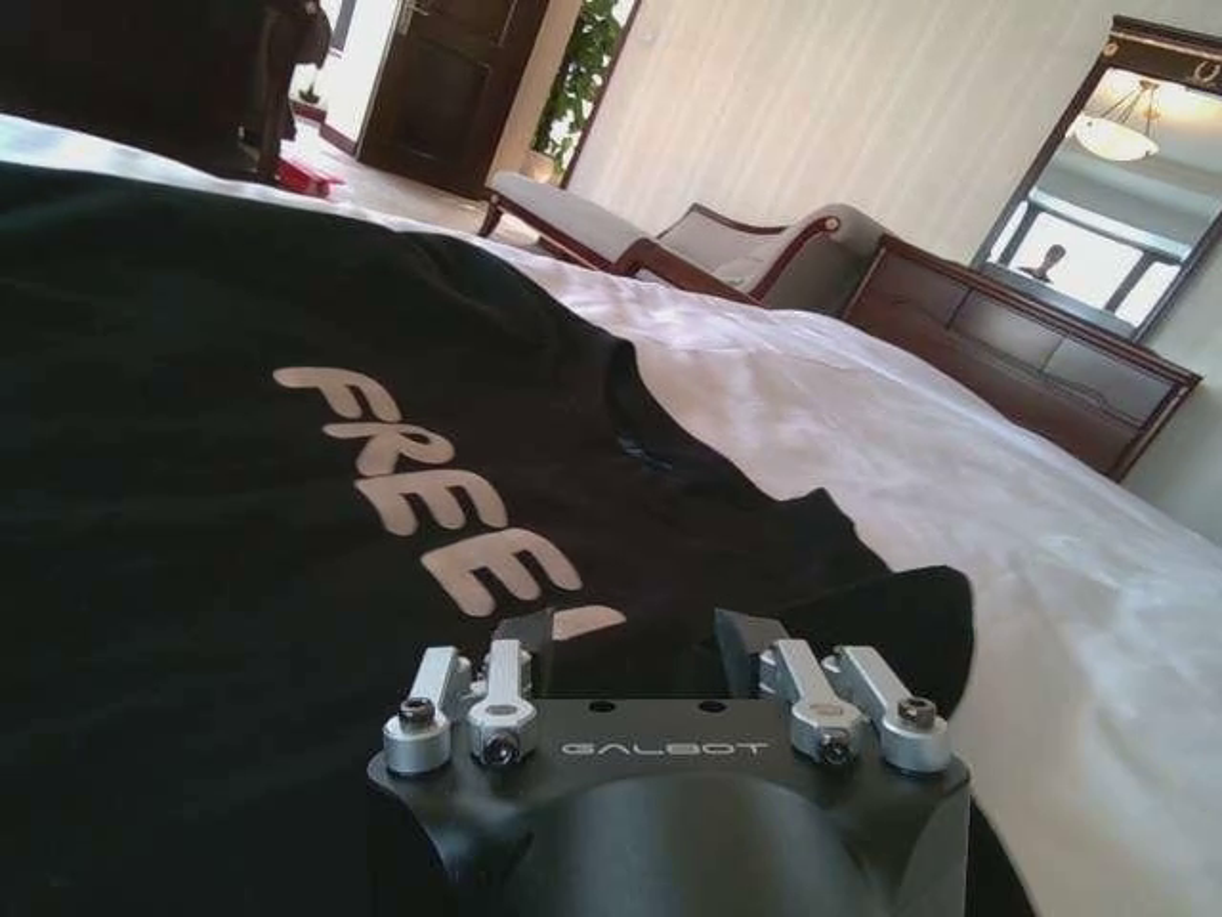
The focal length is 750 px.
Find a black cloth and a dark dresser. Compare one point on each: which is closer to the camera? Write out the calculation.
Black cloth: at (243, 524), depth ≈ 22.7 cm
Dark dresser: at (1096, 392), depth ≈ 244.8 cm
Depths: 22.7 < 244.8
Closer: black cloth
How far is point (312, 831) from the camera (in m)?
0.159
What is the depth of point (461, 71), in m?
4.535
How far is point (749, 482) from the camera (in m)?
0.421
